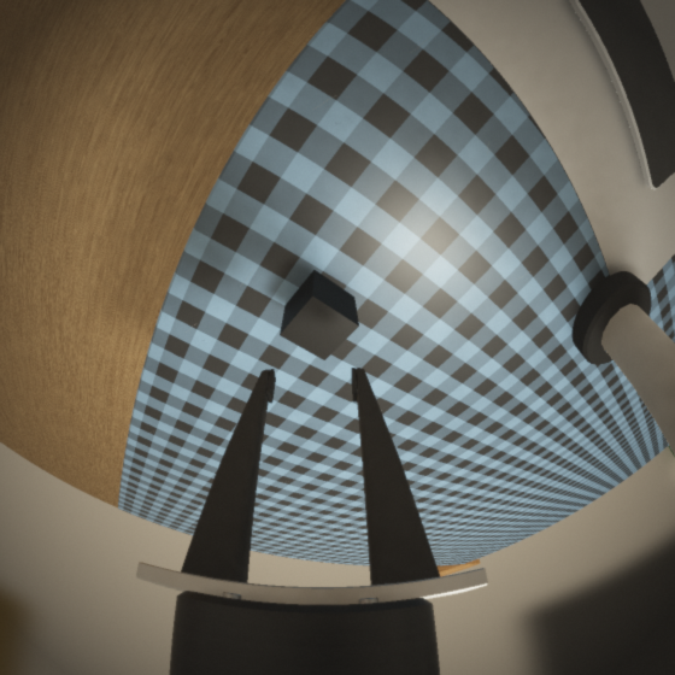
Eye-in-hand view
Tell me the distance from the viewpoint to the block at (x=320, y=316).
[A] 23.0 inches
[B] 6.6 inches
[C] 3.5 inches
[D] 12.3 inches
[B] 6.6 inches
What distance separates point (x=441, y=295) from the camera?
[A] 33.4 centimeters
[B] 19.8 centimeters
[B] 19.8 centimeters
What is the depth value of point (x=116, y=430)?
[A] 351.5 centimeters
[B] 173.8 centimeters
[B] 173.8 centimeters
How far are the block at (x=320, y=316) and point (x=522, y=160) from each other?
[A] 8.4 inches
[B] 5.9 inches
[B] 5.9 inches
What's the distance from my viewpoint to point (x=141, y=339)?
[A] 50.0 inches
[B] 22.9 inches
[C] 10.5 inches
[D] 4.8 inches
[A] 50.0 inches
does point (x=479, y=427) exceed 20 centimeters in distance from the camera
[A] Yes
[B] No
[A] Yes
